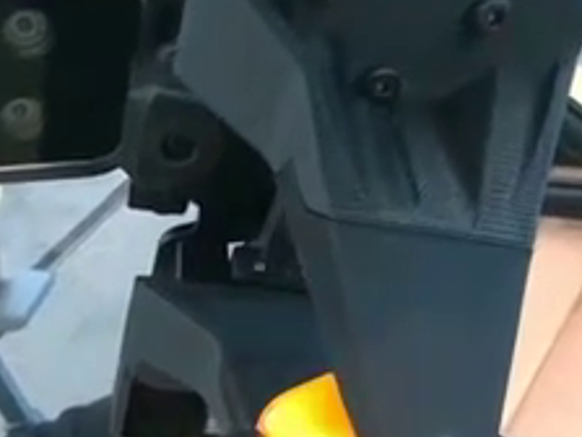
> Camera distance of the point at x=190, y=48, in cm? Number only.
12.3
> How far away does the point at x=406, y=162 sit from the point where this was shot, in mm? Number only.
113
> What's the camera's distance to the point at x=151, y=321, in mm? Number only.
159
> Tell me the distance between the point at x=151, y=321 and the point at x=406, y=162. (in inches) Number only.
2.7
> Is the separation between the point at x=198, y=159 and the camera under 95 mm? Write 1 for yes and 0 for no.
0
